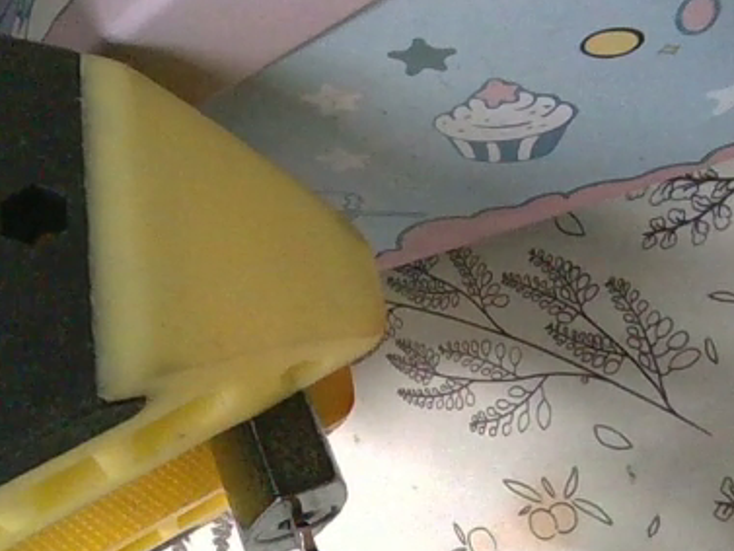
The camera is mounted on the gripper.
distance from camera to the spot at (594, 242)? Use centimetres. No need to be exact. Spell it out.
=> Thirteen centimetres.
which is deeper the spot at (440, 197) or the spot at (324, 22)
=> The spot at (440, 197).
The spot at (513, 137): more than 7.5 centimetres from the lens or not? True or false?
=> True.
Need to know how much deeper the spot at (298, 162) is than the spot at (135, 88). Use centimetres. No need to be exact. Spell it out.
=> Three centimetres.
